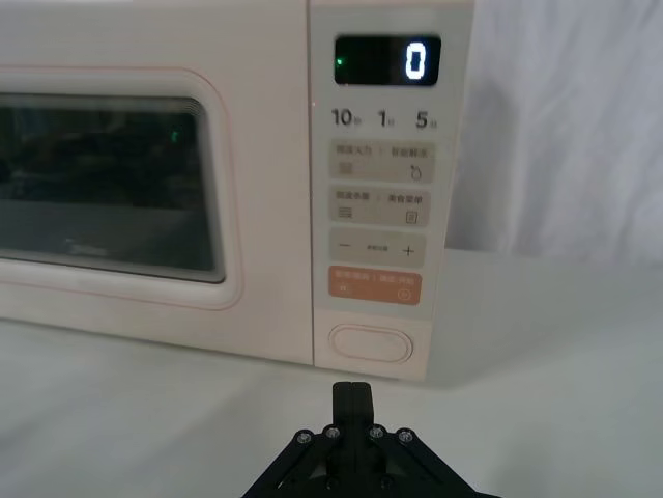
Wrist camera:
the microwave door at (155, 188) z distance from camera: 269 mm
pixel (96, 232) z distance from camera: 296 mm
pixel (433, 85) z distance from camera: 203 mm
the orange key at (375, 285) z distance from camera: 260 mm
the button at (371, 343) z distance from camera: 281 mm
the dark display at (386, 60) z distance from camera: 203 mm
